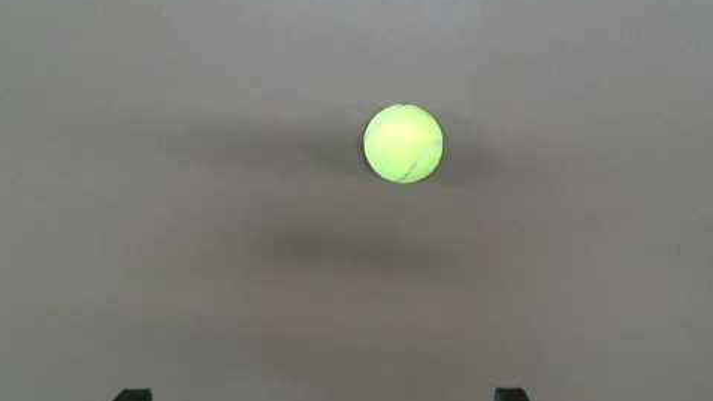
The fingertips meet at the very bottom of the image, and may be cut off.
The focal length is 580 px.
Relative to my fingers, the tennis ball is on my right.
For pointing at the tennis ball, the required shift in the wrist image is up.
